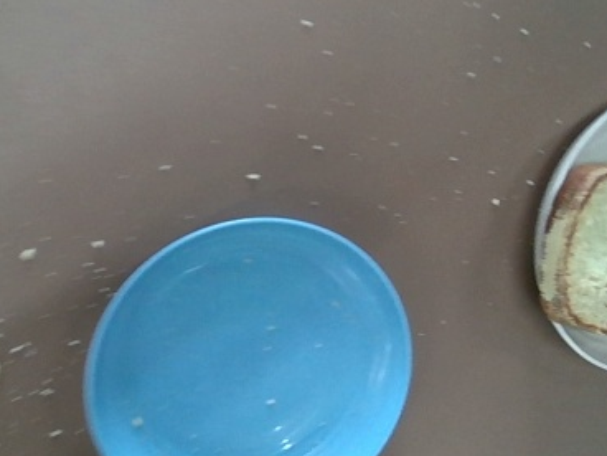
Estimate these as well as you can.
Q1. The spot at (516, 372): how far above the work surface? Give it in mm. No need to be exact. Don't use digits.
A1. Zero millimetres

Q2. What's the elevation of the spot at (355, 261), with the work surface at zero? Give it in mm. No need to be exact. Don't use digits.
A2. Twenty millimetres

